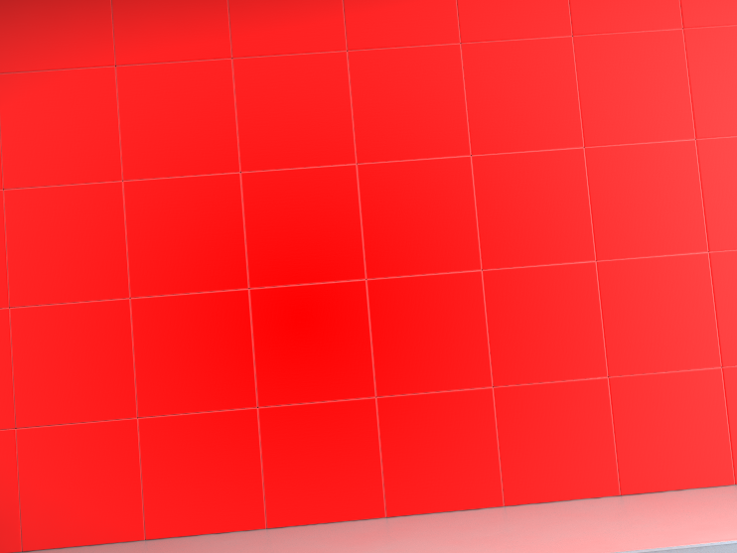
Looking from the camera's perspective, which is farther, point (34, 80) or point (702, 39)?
point (702, 39)

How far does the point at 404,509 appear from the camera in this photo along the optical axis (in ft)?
12.2

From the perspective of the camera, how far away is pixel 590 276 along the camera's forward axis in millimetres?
3835

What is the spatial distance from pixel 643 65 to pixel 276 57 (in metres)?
1.61

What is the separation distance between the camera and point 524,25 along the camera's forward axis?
3868mm

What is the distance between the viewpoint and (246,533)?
11.9 ft

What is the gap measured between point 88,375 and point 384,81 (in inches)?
69.8

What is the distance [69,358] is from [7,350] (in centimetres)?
26

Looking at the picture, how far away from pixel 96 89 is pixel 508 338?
205cm

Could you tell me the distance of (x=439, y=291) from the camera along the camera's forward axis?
3.78m

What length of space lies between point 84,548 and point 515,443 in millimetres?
1826

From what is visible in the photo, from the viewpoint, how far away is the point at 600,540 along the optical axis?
10.3 feet

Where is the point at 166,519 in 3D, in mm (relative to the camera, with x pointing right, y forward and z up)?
(-835, 3648, -1004)

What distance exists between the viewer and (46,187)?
3.68 m

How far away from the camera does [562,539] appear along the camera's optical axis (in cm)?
319

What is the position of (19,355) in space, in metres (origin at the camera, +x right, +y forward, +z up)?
(-1.45, 3.63, -0.33)

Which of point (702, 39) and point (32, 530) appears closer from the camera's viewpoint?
point (32, 530)

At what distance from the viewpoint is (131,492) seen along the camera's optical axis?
364 cm

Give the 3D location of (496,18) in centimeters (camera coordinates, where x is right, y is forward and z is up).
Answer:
(56, 386, 114)

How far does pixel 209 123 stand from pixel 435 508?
1.89 metres
